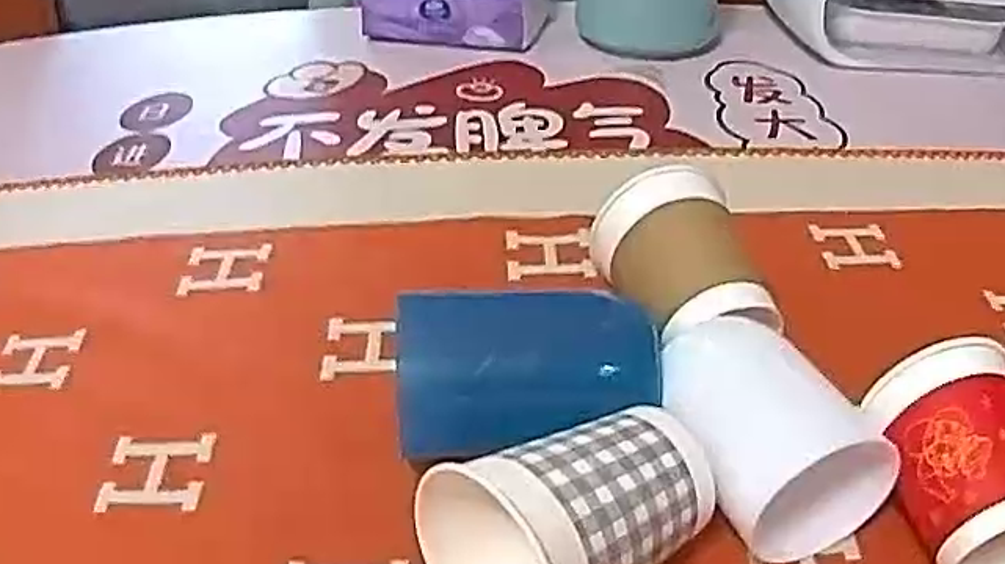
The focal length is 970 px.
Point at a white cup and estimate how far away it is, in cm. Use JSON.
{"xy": [800, 467], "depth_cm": 32.0}
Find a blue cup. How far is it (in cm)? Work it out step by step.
Position in the image: (494, 368)
Opposite edges: (397, 378), (659, 369)
Span in pixels = √((659 - 397)² + (378 - 369)²) = 262 px
Actual span ≈ 10.0 cm
Depth = focal length · actual span / span in pixels = 970 · 10.0 / 262 = 37.0 cm
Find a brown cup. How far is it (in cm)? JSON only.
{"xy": [668, 248], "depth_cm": 41.8}
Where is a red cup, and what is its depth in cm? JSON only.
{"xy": [982, 502], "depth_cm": 31.6}
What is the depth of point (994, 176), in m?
0.603
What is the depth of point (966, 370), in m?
0.341
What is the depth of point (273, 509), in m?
0.370
